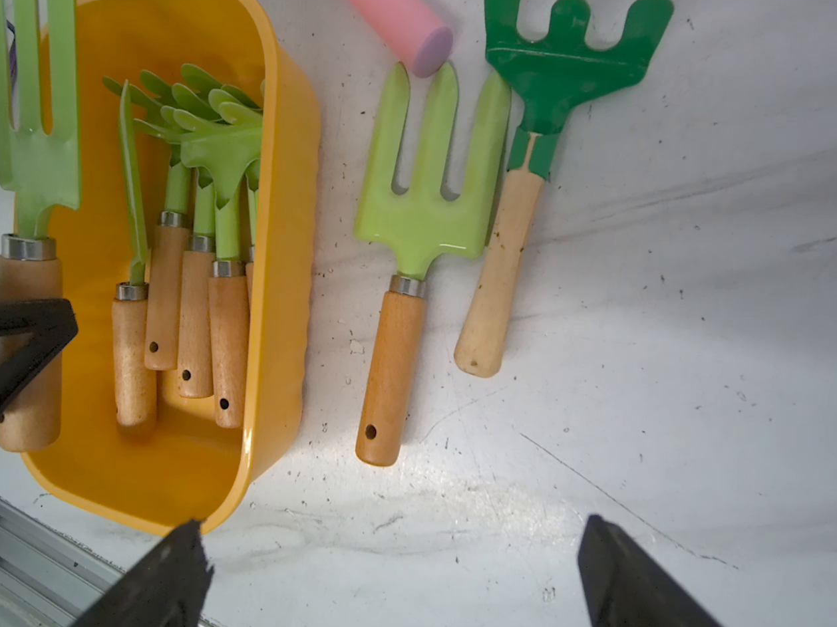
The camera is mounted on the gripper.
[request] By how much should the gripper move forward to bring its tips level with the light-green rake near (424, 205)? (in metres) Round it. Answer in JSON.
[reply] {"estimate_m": 0.16}
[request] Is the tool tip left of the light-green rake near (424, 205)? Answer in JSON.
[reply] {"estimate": true}
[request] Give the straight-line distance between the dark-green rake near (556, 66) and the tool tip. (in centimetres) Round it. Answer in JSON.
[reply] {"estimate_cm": 19}
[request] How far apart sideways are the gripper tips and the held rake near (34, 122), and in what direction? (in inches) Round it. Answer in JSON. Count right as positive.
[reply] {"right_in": -6}
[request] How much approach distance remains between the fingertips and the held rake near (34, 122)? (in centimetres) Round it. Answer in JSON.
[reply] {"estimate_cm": 13}
